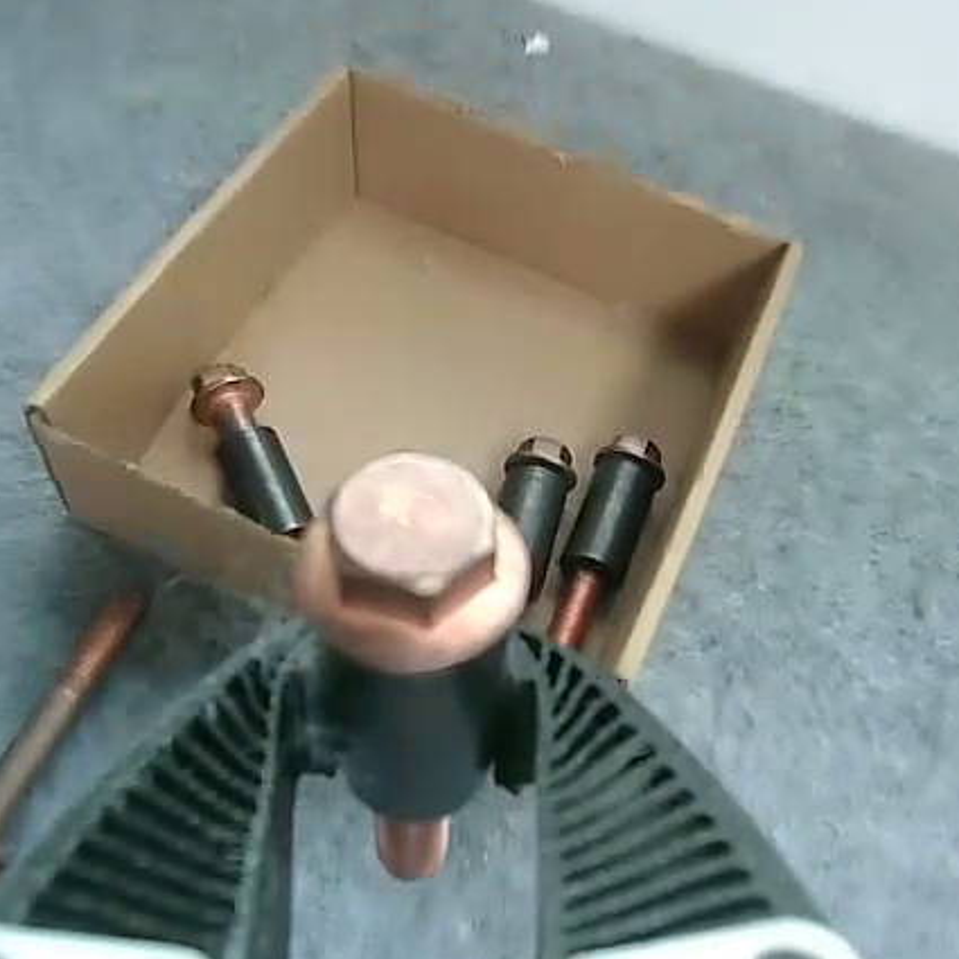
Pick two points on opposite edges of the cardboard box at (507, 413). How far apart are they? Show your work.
Physical span ~ 15.1 cm
Edges: (142, 269), (709, 493)
Span in the image = sqrt((709 - 142)**2 + (493 - 269)**2) = 610 px
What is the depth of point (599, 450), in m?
0.307
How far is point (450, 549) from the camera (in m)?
0.091
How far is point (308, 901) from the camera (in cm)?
22.9
